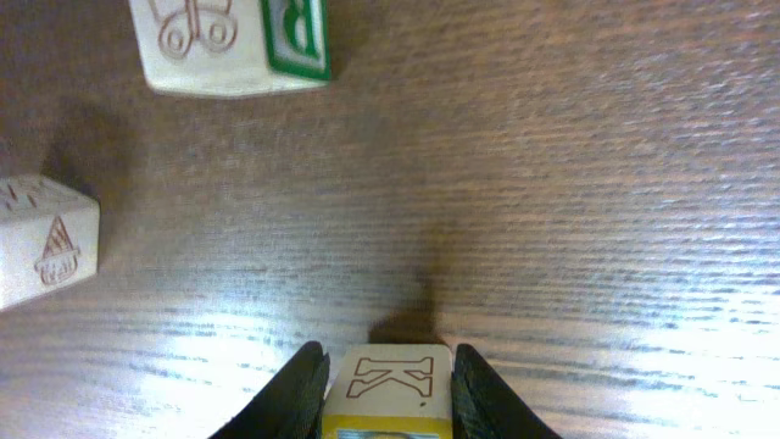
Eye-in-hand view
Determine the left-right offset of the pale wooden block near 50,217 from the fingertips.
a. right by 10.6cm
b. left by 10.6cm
b
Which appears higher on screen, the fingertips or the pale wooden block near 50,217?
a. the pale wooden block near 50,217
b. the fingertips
a
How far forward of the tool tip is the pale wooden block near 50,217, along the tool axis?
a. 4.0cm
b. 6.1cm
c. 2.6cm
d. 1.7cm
a
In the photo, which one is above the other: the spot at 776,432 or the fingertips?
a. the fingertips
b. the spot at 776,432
a
